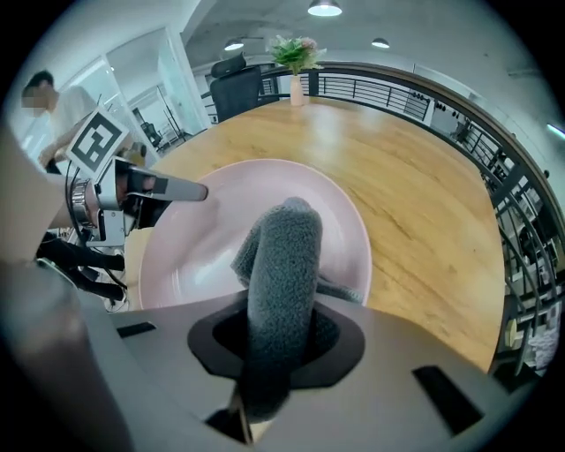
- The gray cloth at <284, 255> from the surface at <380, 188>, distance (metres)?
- That's roughly 0.196 metres.
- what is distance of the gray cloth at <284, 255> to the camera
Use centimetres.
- 6.7 centimetres from the camera.
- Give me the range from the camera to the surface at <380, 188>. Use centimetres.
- I'd say 17.5 centimetres.
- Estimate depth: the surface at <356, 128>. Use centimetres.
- Its depth is about 29.9 centimetres.
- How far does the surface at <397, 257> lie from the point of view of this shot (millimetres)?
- Looks like 120 millimetres.
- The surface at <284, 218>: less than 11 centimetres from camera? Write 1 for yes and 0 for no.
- 1
